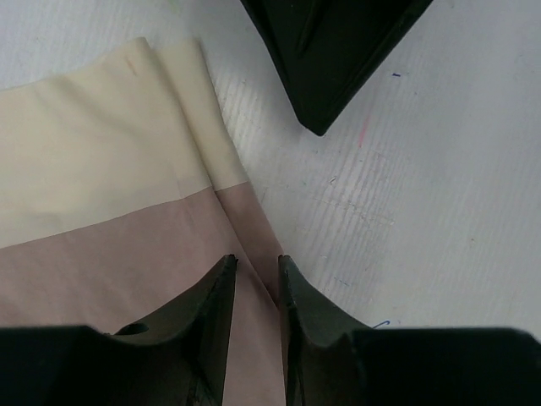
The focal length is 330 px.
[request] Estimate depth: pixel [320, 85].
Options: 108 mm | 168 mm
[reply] 108 mm
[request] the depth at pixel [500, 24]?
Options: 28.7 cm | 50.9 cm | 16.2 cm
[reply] 16.2 cm
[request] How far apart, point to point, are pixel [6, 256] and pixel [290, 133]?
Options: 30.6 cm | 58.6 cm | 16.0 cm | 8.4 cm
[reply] 16.0 cm
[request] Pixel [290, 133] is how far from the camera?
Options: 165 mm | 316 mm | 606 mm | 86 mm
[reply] 165 mm
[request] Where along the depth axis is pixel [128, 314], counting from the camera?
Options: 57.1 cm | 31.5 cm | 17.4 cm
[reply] 17.4 cm
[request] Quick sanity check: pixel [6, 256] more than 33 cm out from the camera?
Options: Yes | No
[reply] No
